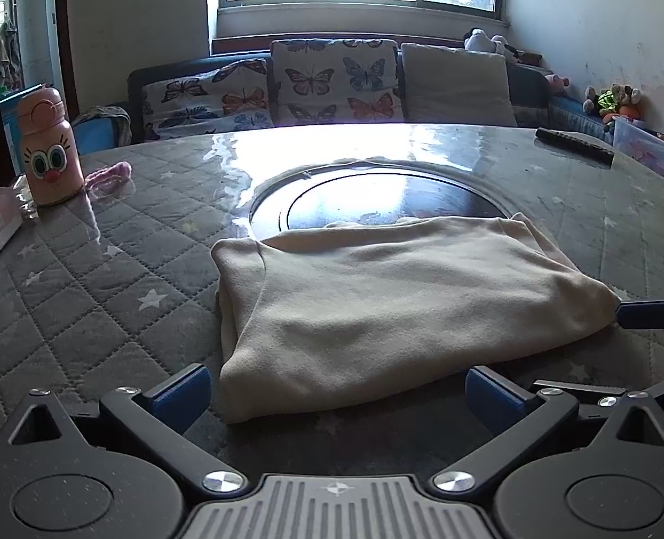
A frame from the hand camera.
Tell me how far into the scene pixel (330, 415) sits, measured from the camera. Measure in centimeters. Answer in a sentence.
=> It's roughly 20 centimeters from the lens.
distance camera pixel (442, 176)
Measure in centimeters. Tell me briefly.
=> Approximately 48 centimeters.
Which is nearer in depth, pixel (229, 17) or pixel (456, 83)? Tell me briefly.
=> Closer: pixel (456, 83)
Tell me the distance between the camera and pixel (95, 194). Measure in centimeters. Answer in a sentence.
=> It's roughly 45 centimeters from the lens.
How far away from the viewer does pixel (576, 26) sit (centimeters)? Tell me briefly.
=> Looks like 171 centimeters.
